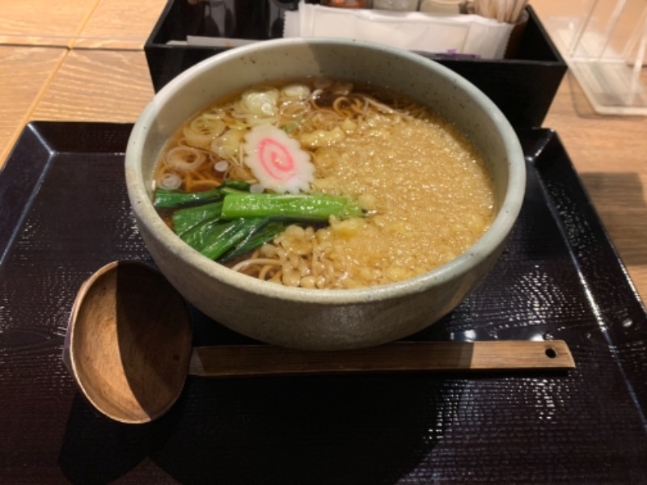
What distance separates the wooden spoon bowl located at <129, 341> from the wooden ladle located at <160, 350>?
15 millimeters

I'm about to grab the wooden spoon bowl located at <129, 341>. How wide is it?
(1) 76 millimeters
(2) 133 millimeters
1

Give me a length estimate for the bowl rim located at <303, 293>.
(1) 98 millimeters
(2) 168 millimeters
2

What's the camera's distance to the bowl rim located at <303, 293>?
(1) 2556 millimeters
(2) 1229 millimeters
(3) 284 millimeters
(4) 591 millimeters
3

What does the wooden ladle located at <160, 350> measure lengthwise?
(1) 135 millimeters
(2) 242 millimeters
2

